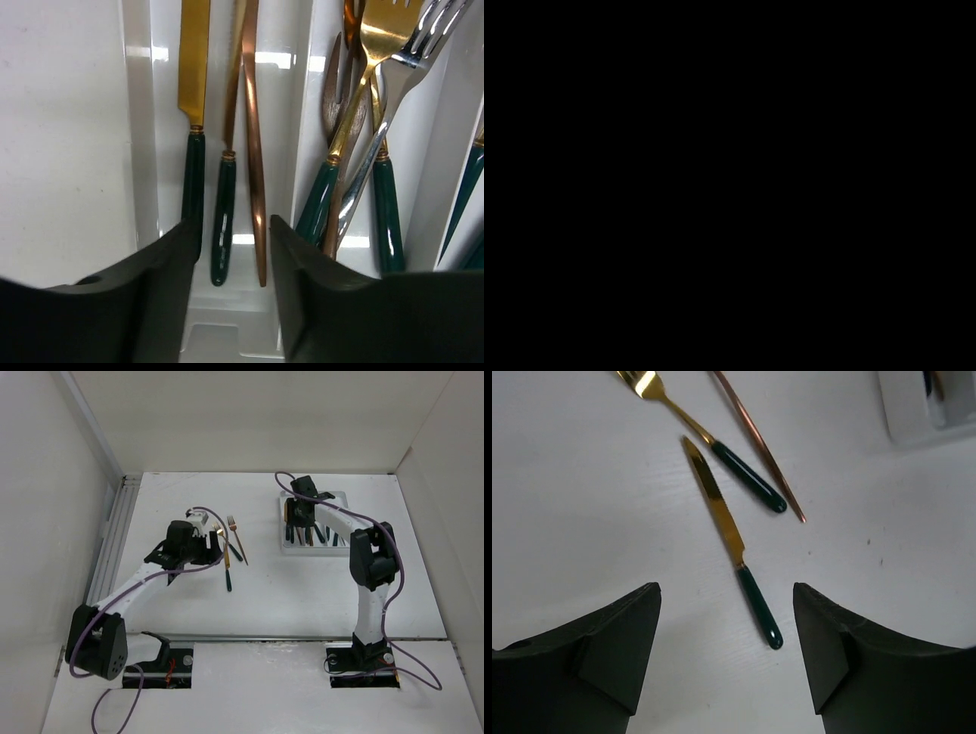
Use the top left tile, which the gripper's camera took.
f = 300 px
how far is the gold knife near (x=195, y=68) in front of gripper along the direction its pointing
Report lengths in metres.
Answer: 0.064 m.
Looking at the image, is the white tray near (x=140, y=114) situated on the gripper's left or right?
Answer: Left.
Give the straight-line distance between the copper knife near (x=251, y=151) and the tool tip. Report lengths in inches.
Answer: 1.7 in.
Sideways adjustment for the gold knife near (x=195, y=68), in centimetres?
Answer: Left by 1.9 cm.
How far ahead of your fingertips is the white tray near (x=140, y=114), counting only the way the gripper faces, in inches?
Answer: 2.3 in.
